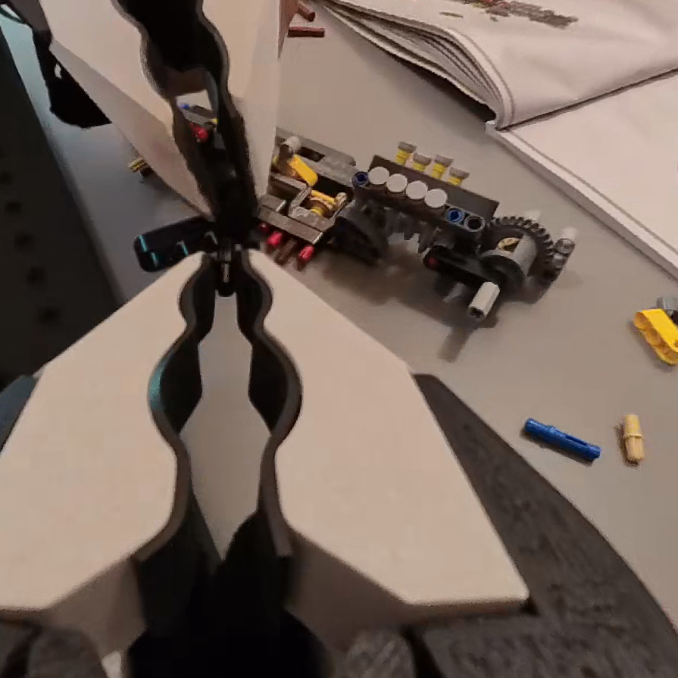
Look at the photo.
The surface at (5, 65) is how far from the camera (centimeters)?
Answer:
29.6
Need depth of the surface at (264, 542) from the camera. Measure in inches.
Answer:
7.4
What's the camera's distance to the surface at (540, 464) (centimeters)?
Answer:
22.5
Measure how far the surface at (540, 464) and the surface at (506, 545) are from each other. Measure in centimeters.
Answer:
15.8
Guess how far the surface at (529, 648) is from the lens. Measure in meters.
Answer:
0.065
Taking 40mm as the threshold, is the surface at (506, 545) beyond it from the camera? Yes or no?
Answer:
yes
